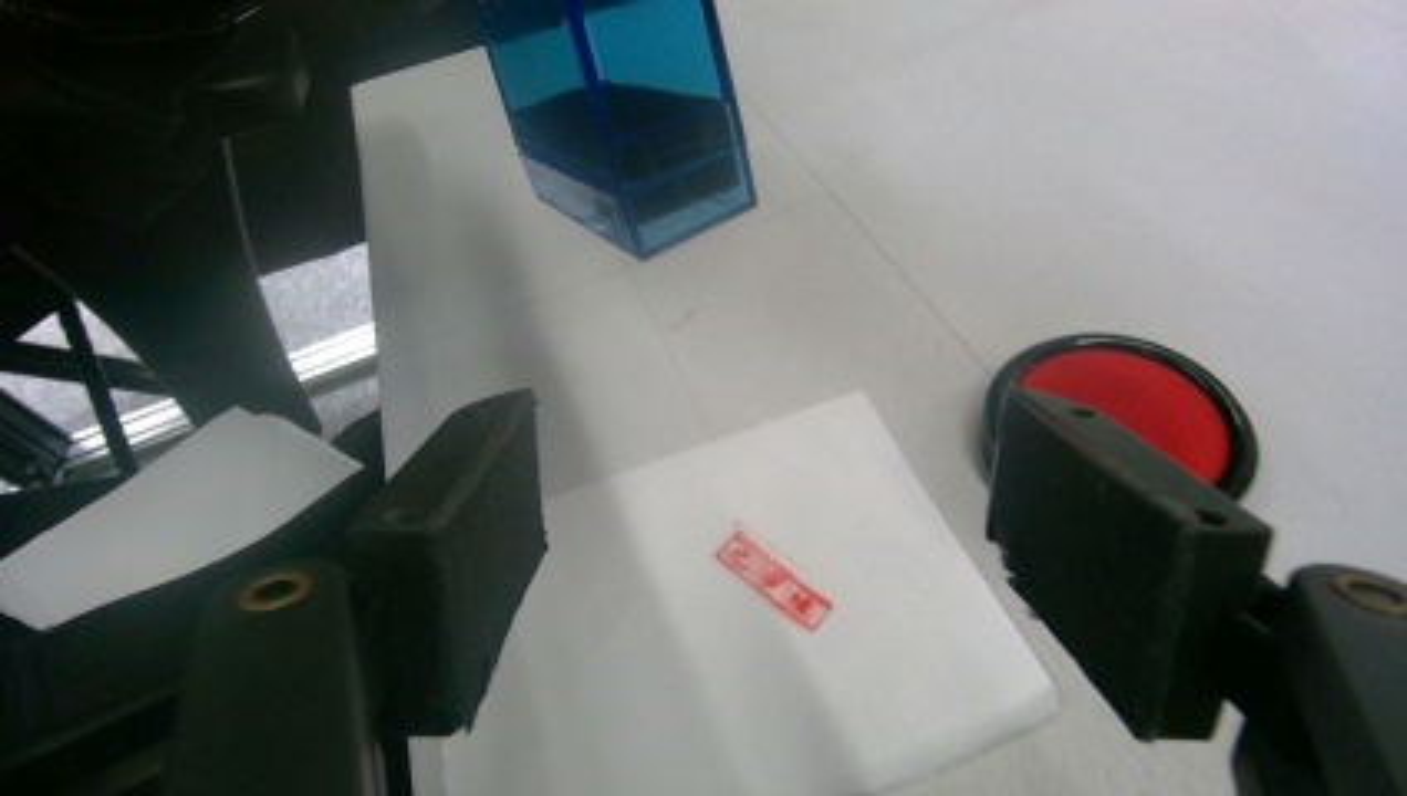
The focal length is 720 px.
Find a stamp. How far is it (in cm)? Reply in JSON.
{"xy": [744, 555], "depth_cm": 20.8}
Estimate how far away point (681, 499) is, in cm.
22.3
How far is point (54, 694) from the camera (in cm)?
20.6
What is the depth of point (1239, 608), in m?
0.068
